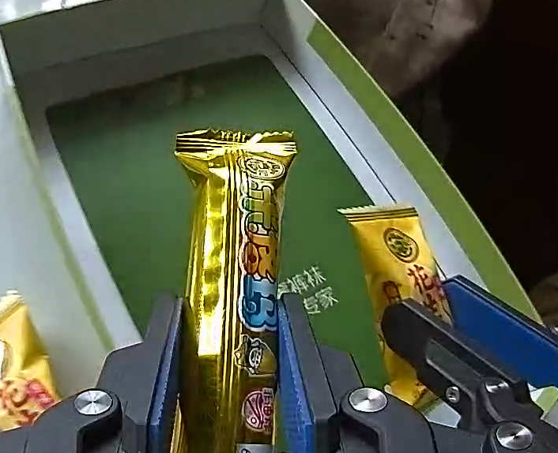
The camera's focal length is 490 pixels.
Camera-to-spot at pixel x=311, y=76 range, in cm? 24.2 centimetres.
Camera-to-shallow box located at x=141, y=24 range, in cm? 20.8 centimetres.
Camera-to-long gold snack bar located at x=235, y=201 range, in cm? 12.4 centimetres.
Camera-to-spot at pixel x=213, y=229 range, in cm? 12.1 centimetres.
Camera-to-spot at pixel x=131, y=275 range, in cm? 17.2 centimetres.
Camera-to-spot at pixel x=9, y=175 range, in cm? 17.5 centimetres.
